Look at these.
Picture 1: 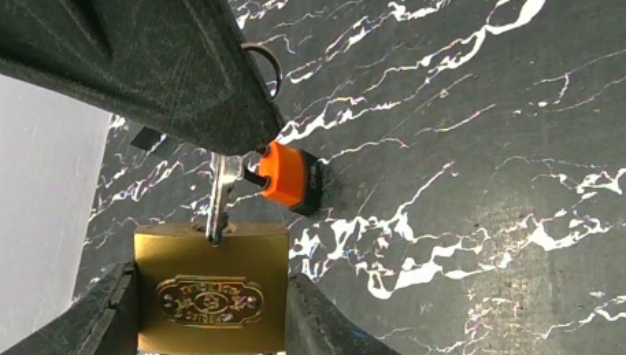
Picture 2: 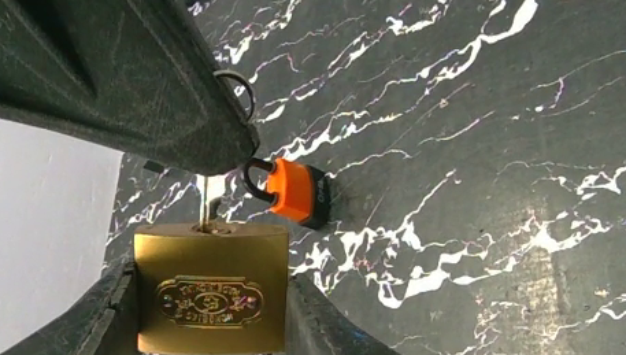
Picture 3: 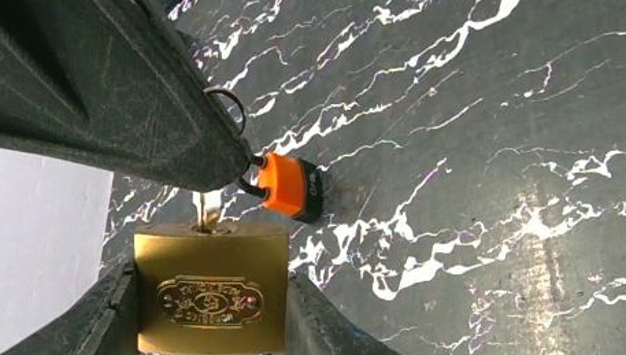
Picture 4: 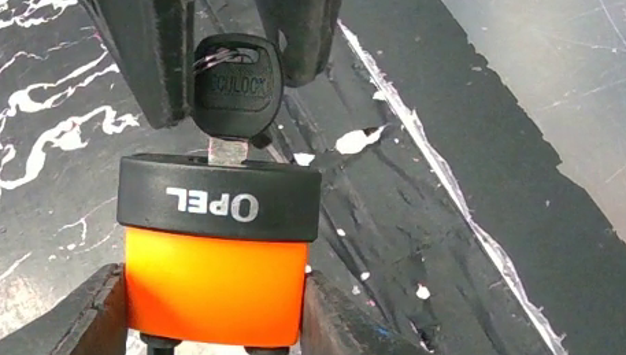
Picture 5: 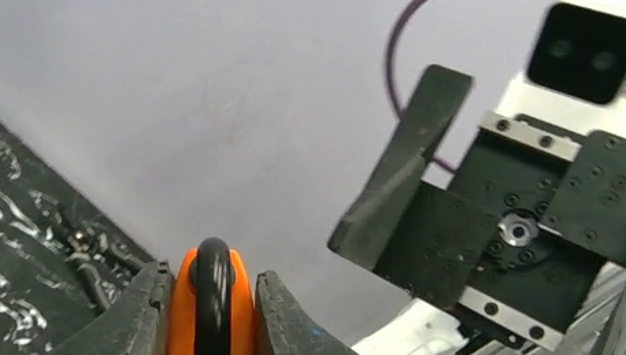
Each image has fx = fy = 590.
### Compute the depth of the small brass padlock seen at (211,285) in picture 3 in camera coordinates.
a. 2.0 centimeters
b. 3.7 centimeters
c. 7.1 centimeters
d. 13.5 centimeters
d

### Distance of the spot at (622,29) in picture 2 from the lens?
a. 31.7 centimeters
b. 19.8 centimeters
a

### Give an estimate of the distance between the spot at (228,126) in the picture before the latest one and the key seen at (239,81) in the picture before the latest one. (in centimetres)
1.0 centimeters

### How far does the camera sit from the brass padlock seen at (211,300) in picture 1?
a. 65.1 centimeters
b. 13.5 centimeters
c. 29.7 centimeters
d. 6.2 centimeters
b

